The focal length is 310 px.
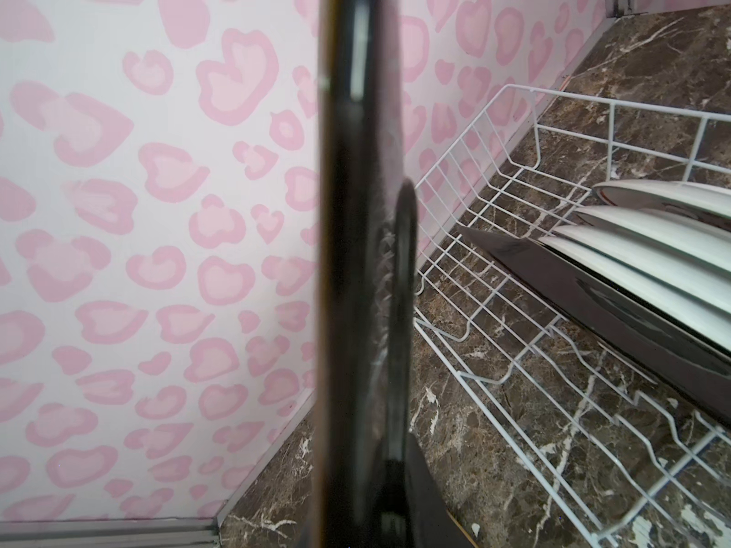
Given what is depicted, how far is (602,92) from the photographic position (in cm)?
48.2

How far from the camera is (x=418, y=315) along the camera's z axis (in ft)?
1.655

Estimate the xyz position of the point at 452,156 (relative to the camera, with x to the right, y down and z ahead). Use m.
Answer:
(0.151, -0.189, 0.522)

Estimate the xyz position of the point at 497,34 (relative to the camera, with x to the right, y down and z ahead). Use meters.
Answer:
(0.209, -0.354, 0.476)

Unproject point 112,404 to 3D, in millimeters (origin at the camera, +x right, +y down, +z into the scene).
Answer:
(-333, 161, 418)

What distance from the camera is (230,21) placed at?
1.064 ft

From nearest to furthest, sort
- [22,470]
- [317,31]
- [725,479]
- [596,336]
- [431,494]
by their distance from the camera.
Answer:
[431,494] < [596,336] < [725,479] < [317,31] < [22,470]

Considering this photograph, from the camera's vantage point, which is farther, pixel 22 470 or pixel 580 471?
pixel 22 470

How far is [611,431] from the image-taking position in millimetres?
297

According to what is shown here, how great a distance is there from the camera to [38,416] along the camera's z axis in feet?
1.253

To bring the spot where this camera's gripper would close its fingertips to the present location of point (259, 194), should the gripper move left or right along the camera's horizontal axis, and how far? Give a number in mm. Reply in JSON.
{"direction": "left", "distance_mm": 141}

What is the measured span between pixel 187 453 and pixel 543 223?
2.122 feet

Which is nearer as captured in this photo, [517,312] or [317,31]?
[317,31]

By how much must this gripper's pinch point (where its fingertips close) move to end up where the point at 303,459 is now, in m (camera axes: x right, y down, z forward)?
(-0.105, 0.236, 0.416)

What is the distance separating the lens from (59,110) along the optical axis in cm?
29.4

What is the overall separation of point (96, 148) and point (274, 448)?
490mm

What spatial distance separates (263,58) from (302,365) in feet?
1.402

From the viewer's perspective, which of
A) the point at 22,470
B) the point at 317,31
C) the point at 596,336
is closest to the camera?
the point at 596,336

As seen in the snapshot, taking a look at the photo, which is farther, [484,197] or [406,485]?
[484,197]

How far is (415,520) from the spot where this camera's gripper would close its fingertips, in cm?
3.3

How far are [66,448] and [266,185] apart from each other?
40.9cm

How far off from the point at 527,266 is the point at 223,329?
40.8cm

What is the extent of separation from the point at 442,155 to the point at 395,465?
0.523m

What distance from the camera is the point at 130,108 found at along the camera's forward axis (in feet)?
1.035

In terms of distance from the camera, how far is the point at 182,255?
1.277 feet

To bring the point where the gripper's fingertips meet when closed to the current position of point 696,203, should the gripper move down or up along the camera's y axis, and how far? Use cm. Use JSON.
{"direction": "up", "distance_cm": 9.2}

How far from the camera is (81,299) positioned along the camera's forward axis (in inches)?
14.08
